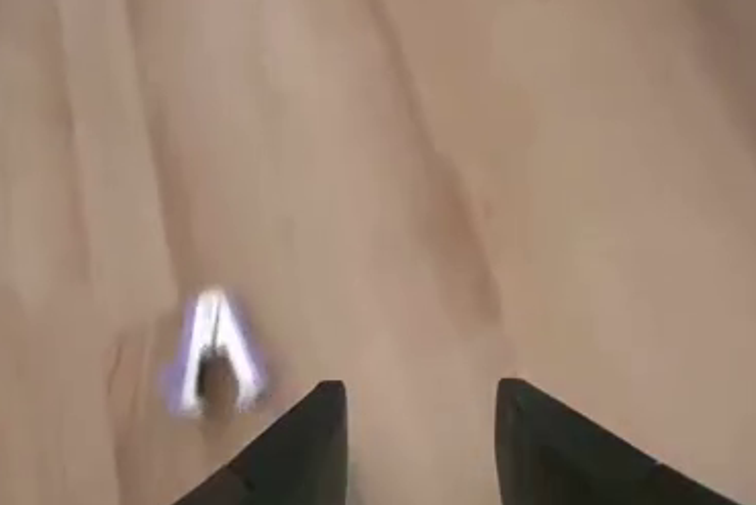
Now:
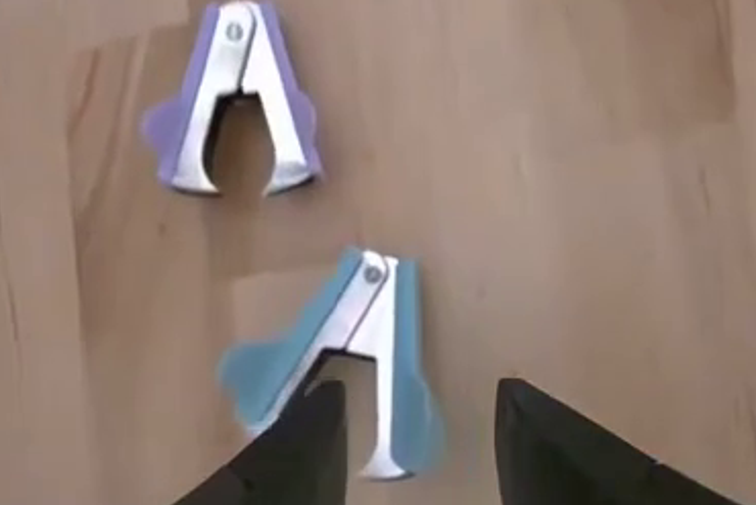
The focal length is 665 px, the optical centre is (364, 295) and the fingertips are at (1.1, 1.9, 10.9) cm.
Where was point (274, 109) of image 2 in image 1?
[237, 352]
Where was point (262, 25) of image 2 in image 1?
[225, 301]
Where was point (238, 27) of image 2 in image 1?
[210, 305]
